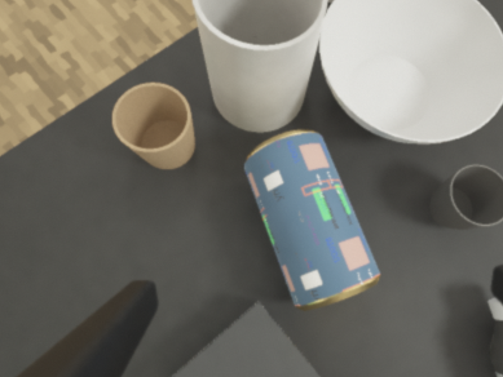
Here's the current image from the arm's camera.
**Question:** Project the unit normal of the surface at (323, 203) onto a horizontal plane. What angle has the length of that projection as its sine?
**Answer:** 12°

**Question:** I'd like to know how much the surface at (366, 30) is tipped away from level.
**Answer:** 52°

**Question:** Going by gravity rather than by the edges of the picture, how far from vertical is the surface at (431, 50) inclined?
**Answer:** 39°

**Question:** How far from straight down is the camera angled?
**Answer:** 17°

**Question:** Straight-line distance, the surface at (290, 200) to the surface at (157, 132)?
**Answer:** 5.8 inches

